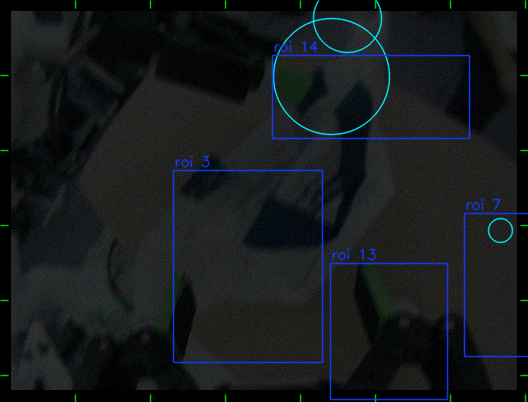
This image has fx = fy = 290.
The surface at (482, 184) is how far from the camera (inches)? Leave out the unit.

15.4

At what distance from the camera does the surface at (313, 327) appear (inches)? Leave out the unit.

16.9

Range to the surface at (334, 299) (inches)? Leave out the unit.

17.0

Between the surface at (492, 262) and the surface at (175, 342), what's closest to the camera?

surface at (175, 342)

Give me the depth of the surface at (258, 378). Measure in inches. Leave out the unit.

17.1

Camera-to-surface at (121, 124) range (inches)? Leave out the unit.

28.2

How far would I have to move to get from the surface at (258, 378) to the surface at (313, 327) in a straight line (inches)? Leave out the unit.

5.3

